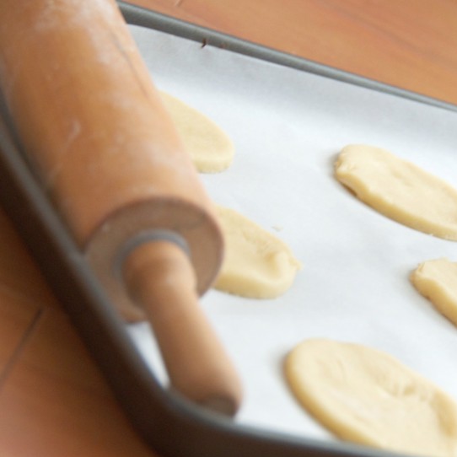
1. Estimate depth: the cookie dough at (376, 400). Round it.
55 cm
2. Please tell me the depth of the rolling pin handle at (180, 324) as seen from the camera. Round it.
47 cm
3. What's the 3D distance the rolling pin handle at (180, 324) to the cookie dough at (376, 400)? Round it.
10 cm
